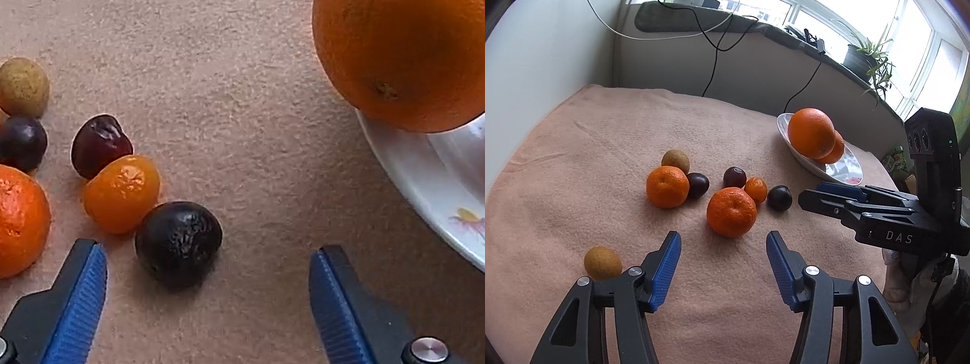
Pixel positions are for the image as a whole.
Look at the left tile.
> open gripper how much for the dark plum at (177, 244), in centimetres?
2.6 cm
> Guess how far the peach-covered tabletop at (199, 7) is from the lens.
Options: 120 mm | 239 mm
239 mm
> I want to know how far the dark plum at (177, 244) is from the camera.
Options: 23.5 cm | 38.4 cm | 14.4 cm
14.4 cm
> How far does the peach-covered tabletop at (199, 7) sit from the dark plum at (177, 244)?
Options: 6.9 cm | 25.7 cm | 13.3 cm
13.3 cm
